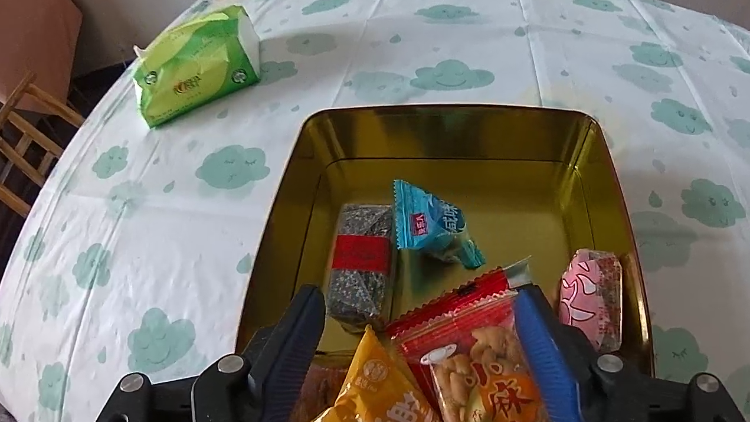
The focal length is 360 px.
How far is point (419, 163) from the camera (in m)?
0.237
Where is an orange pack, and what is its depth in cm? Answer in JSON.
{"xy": [380, 416], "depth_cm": 12.0}
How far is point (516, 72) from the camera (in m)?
0.297
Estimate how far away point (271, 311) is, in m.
0.164
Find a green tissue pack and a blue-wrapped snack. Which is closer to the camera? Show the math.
Green tissue pack: at (203, 59), depth ≈ 27.8 cm
Blue-wrapped snack: at (429, 224), depth ≈ 18.0 cm
Depths: 18.0 < 27.8
Closer: blue-wrapped snack
